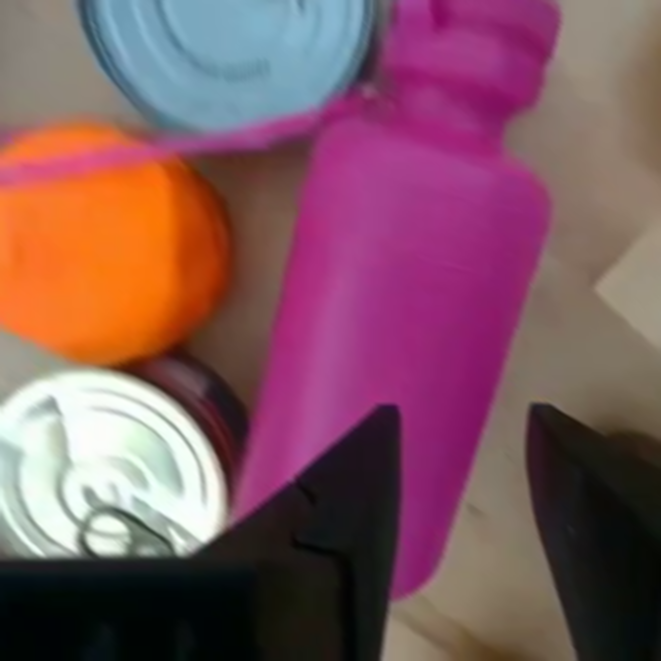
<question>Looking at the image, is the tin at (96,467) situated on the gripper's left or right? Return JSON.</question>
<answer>{"value": "left"}</answer>
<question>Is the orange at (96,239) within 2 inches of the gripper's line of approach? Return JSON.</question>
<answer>{"value": false}</answer>
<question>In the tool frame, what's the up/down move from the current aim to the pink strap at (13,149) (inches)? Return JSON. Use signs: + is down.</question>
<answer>{"down_in": -1.7}</answer>
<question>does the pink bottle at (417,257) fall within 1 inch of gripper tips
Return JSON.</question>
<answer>{"value": false}</answer>
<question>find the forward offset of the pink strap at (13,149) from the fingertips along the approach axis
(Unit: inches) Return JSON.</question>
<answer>{"value_in": 2.9}</answer>
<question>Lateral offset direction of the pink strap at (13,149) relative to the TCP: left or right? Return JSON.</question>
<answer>{"value": "left"}</answer>
